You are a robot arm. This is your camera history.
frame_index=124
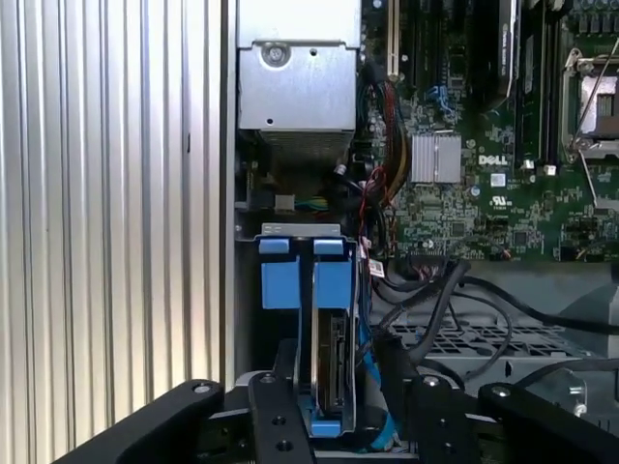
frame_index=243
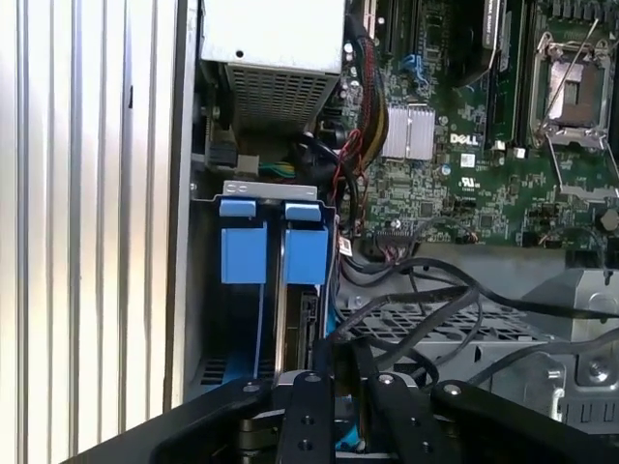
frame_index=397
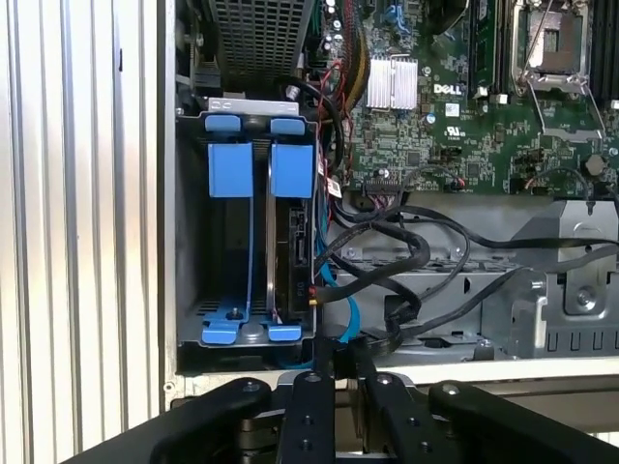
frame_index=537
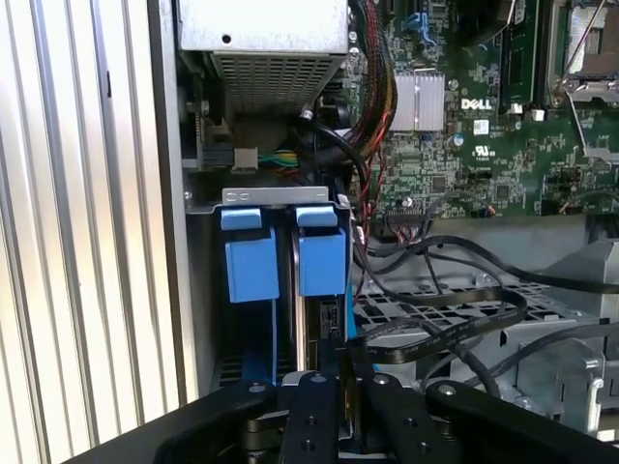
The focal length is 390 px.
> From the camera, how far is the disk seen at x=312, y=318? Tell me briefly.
Estimated at 17.4 centimeters.
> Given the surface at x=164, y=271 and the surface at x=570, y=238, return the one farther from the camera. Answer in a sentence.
It would be the surface at x=570, y=238.
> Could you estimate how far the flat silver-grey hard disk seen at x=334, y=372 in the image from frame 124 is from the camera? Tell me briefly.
22.2 centimeters or so.
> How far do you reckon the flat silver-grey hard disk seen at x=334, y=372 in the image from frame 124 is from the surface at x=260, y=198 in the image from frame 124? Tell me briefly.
~11.2 centimeters
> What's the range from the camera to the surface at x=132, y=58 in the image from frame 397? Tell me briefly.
Around 31.6 centimeters.
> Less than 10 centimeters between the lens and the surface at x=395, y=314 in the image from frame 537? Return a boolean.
false
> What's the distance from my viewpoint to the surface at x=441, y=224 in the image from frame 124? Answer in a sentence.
The depth is 35.1 centimeters.
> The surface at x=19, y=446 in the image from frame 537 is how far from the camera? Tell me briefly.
Roughly 29.5 centimeters from the viewpoint.
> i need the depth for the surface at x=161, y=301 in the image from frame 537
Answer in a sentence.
It's 30.2 centimeters away.
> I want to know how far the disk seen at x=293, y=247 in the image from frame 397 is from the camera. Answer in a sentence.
It's roughly 19.8 centimeters from the lens.
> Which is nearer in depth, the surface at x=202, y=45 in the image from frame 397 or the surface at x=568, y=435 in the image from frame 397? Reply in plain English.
The surface at x=568, y=435 in the image from frame 397, I think.
